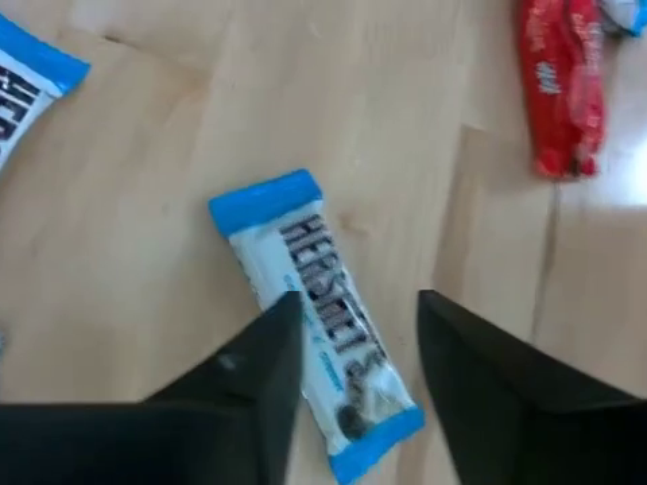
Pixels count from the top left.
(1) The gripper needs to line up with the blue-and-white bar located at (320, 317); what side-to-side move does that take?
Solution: Left: 0.013 m.
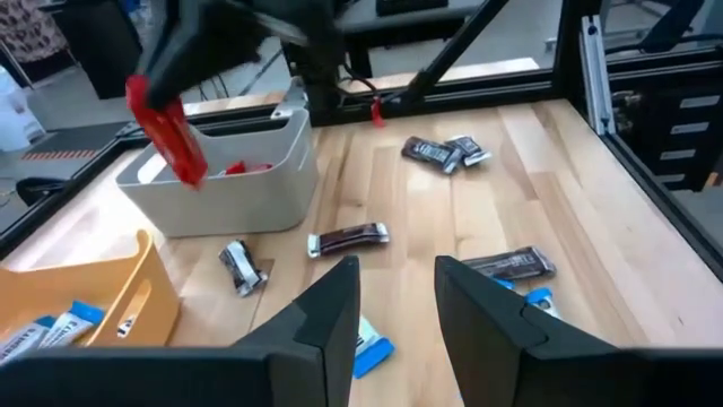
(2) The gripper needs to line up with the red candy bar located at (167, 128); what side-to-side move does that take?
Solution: Left: 0.143 m.
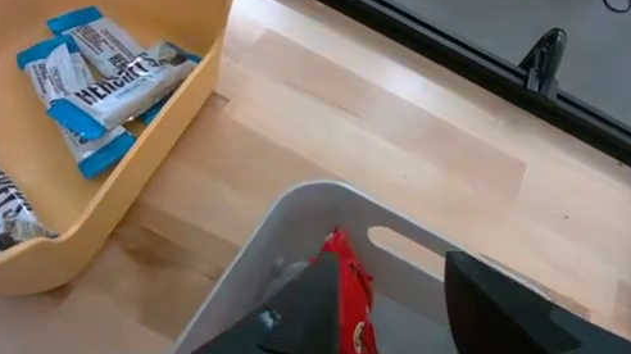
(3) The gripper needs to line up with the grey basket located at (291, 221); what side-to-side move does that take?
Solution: Left: 0.042 m.
